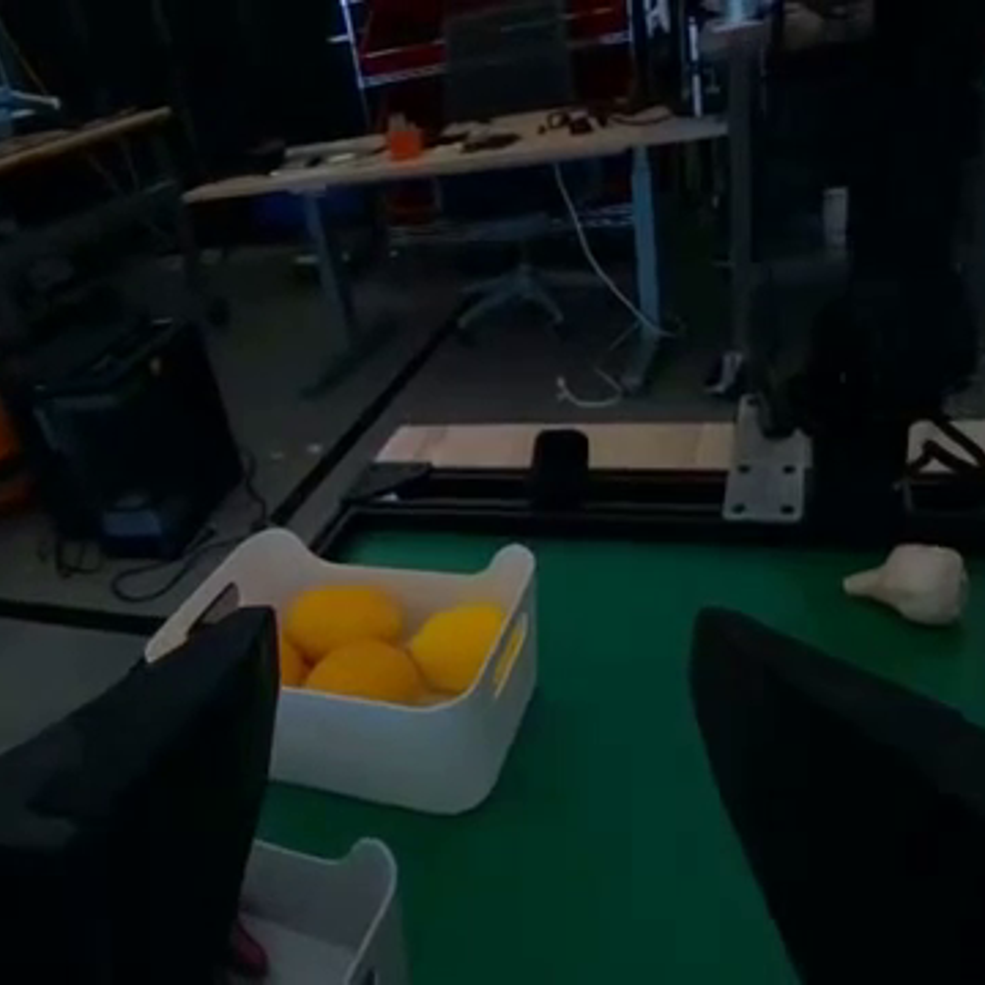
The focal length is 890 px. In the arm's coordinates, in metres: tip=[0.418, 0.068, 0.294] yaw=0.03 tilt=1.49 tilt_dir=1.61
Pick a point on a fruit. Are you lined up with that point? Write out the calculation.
Fruit: at (368, 671)
Going straight down, the gripper lands: below the picture
Offset right in the picture ≈ -0.074 m
Offset up in the picture ≈ 0.302 m
Picture right, in the arm's axes = (cos(yaw), sin(yaw)) = (cos(0.03), sin(0.03)) = (1.000, 0.030)
Picture up, in the arm's axes = (-sin(yaw), cos(yaw)) = (-0.030, 1.000)
Move = offset right · picture right + offset up · picture up = -0.074 · (1.000, 0.030) + 0.302 · (-0.030, 1.000) = (-0.083, 0.300) m
New position = tip + move = (0.418, 0.068) + (-0.083, 0.300) = (0.335, 0.368) m
Distance to move = √((-0.083)² + 0.300²) = 0.311 m
Lined up (within 0.02 m)? 0.311 ≥ 0.02, so no
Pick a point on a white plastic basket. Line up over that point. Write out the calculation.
White plastic basket: at (409, 756)
Going straight down, the gripper lands: below the picture
Offset right in the picture ≈ -0.054 m
Offset up in the picture ≈ 0.249 m
Picture right, in the arm's axes = (cos(yaw), sin(yaw)) = (cos(0.03), sin(0.03)) = (1.000, 0.030)
Picture up, in the arm's axes = (-sin(yaw), cos(yaw)) = (-0.030, 1.000)
Move = offset right · picture right + offset up · picture up = -0.054 · (1.000, 0.030) + 0.249 · (-0.030, 1.000) = (-0.061, 0.247) m
New position = tip + move = (0.418, 0.068) + (-0.061, 0.247) = (0.357, 0.315) m
Distance to move = √((-0.061)² + 0.247²) = 0.254 m
Lined up already (within 0.02 m)? 0.254 ≥ 0.02, so no
